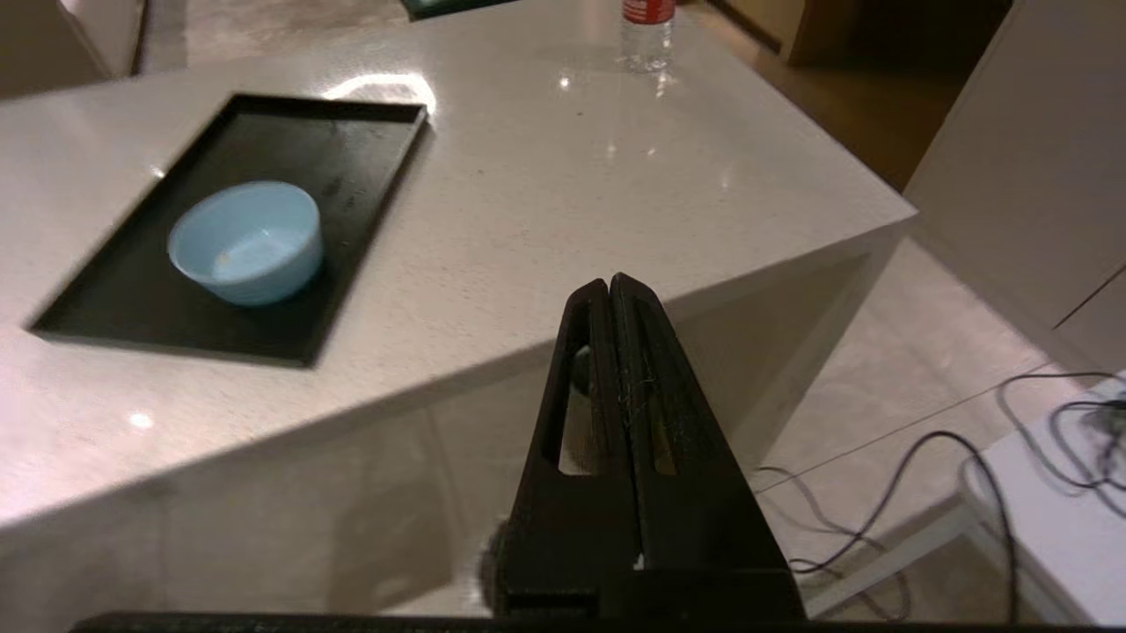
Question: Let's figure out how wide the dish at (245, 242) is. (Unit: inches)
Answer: 4.9

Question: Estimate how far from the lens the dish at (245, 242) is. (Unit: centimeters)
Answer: 53.1

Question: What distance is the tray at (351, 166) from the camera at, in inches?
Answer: 23.7

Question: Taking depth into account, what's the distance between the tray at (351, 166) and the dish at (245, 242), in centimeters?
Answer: 13.6

